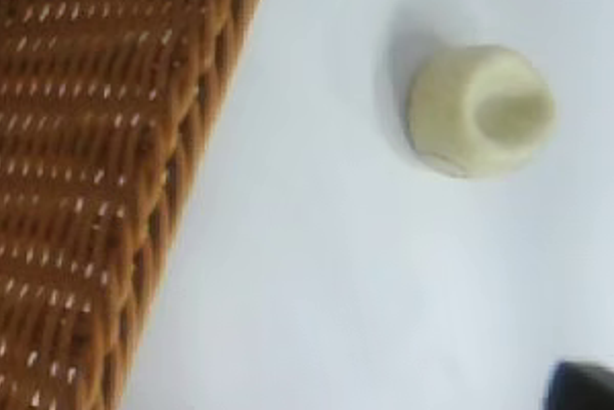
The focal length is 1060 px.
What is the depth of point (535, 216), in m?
0.500
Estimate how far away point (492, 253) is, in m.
0.480
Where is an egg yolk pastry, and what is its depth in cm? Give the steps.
Pixel: (479, 107)
Edge pixels: (404, 111), (555, 111)
Size in the image = 555 - 404 = 151 px
True size ≈ 6.0 cm
Distance from the camera = focal length × true size / size in the image = 1060 × 6.0 / 151 = 42.1 cm
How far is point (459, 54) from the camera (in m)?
0.430
